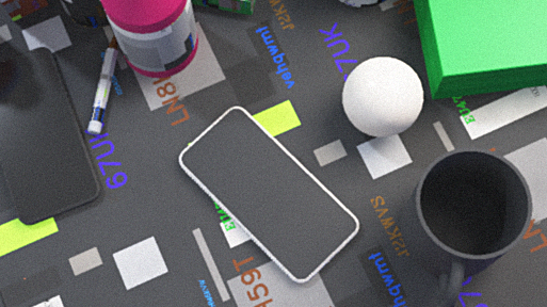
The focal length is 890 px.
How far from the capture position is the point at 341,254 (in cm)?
74.2

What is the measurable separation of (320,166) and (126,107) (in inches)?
7.07

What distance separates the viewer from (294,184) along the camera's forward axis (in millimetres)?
751

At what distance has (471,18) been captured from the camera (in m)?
0.745

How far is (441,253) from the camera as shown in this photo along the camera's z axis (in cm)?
66.5

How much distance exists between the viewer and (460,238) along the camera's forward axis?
29.18 inches

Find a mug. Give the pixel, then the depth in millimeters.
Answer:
(465, 216), 746 millimeters

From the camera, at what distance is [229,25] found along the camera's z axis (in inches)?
31.69

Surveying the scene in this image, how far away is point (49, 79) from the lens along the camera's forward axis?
30.77 inches

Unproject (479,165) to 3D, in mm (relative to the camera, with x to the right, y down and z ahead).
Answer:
(162, 10, 704)

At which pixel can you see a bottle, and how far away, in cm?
(149, 9), 67.9 cm

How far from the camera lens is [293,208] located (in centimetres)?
74.5

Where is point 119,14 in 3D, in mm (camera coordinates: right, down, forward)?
(-119, -108, 684)
